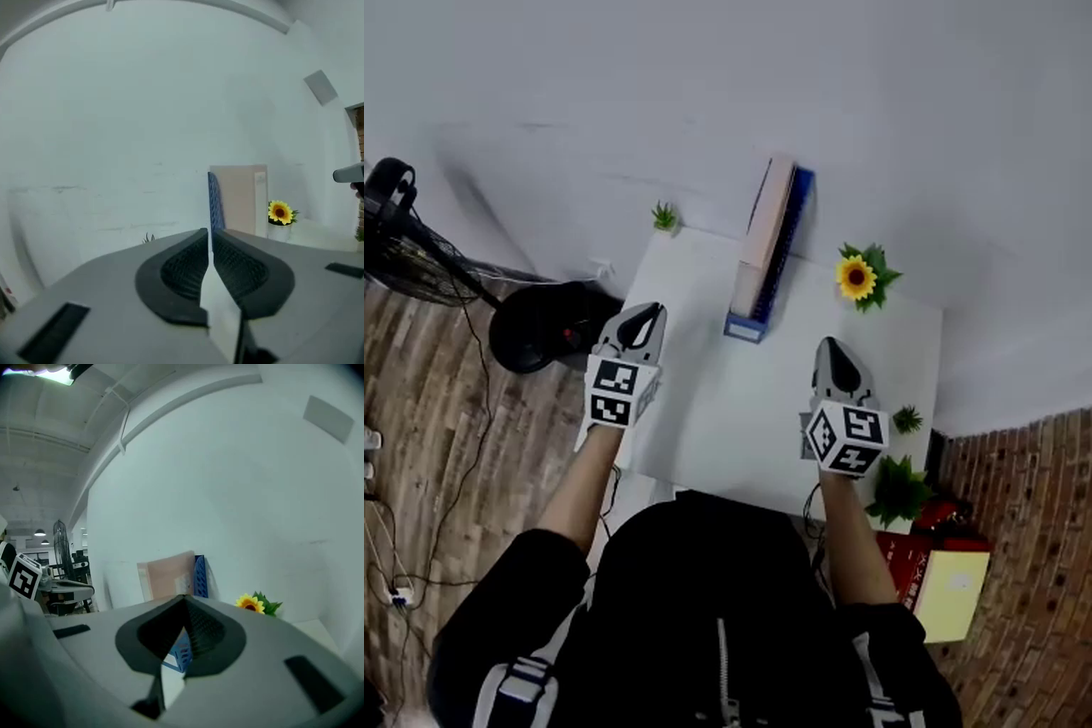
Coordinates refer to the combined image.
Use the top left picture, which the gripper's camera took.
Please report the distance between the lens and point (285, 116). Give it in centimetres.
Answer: 44.6
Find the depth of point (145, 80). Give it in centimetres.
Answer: 38.6
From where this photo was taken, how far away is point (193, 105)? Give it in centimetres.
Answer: 41.0
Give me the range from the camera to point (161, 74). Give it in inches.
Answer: 15.3
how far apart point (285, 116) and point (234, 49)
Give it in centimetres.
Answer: 42.4
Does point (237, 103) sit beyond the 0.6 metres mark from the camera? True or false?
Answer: false
